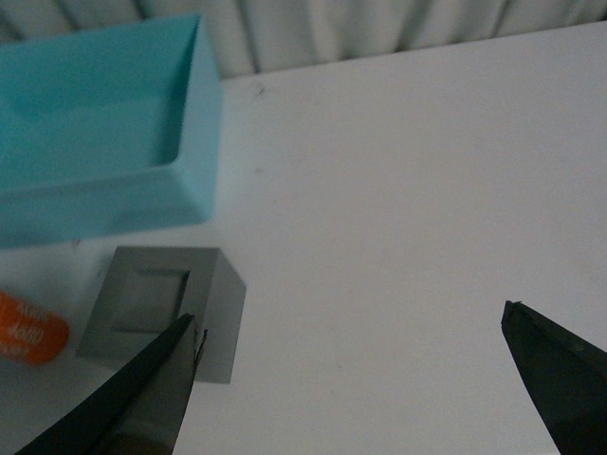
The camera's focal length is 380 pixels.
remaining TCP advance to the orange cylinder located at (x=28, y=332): 15 centimetres
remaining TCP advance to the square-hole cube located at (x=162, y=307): 14 centimetres
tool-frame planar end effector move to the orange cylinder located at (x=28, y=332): left: 24 centimetres, then down: 16 centimetres
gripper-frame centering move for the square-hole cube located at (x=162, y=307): left: 11 centimetres, then down: 12 centimetres
